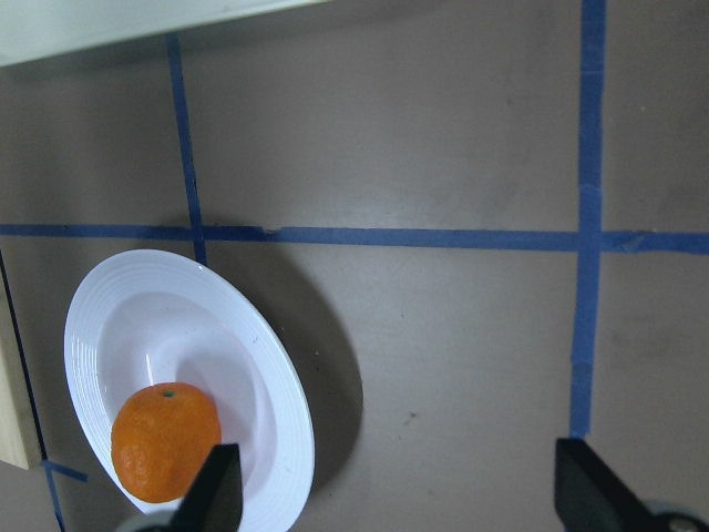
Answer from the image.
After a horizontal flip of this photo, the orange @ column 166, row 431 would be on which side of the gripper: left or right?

right

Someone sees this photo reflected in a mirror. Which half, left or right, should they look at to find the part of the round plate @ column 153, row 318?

right

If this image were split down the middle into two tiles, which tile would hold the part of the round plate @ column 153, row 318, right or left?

left

